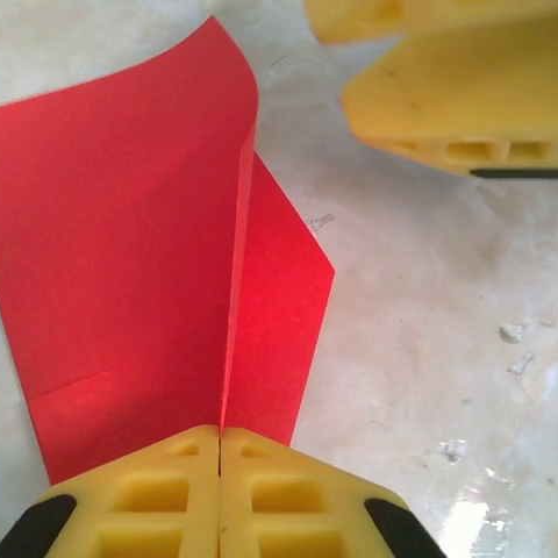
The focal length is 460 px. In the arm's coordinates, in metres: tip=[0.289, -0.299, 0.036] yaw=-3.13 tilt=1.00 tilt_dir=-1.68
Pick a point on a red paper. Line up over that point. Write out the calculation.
Red paper: at (159, 276)
Going straight down, the gripper lands at: (203, 467)
Offset right in the picture ≈ -0.014 m
Offset up in the picture ≈ 0.052 m
Picture right, in the arm's axes = (cos(yaw), sin(yaw)) = (cos(-3.13), sin(-3.13)) = (-1.000, -0.012)
Picture up, in the arm's axes = (-sin(yaw), cos(yaw)) = (0.012, -1.000)
Move = offset right × picture right + offset up × picture up = -0.014 × (-1.000, -0.012) + 0.052 × (0.012, -1.000) = (0.015, -0.052) m
New position = tip + move = (0.289, -0.299) + (0.015, -0.052) = (0.304, -0.351) m
Distance to move = √(0.015² + (-0.052)²) = 0.054 m
Lined up to begin with (within 0.02 m)? 0.054 ≥ 0.02, so no
